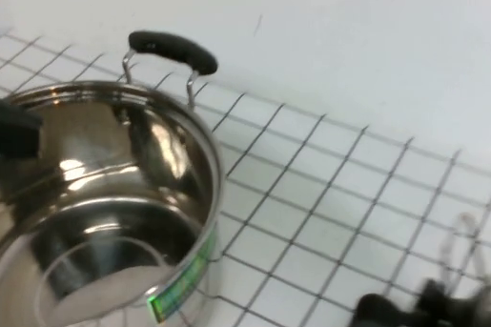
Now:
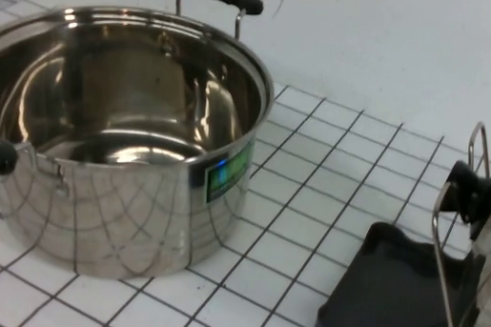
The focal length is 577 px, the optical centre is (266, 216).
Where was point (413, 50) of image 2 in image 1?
[410, 65]
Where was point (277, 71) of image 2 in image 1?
[268, 89]
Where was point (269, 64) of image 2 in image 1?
[257, 83]
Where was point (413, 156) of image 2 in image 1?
[419, 185]
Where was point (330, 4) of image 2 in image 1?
[309, 21]
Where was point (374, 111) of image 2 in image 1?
[378, 127]
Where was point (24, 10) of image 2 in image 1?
[2, 48]
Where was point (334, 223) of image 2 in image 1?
[322, 292]
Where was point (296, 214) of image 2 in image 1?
[280, 285]
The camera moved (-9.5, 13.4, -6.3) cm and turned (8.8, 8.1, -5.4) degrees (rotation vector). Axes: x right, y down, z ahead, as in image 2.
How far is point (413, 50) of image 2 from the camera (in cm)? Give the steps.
Match in image 1: (410, 65)
Lens distortion: small
With the camera's turn undone = (410, 65) rotated by (-8.8, -8.1, 5.4) degrees = (332, 169)
Disparity in y = 169 − 50 = 119 px
Pixels from centre = 169 − 216 = -47 px
Depth = (focal length × move down − pixels from centre × move ahead) ÷ disparity = (577 × 13.4 − (-47) × (-6.3)) ÷ 119 = (7731.8 − 296.1) ÷ 119 = 7435.7 ÷ 119 = 62.5 cm
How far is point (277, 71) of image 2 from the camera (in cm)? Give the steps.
Match in image 1: (268, 89)
Lens distortion: small
With the camera's turn undone = (268, 89) rotated by (-8.8, -8.1, 5.4) degrees = (194, 176)
Disparity in y = 176 − 71 = 105 px
Pixels from centre = 176 − 216 = -40 px
Depth = (focal length × move down − pixels from centre × move ahead) ÷ disparity = (577 × 13.4 − (-40) × (-6.3)) ÷ 105 = (7731.8 − 252) ÷ 105 = 7479.8 ÷ 105 = 71.2 cm
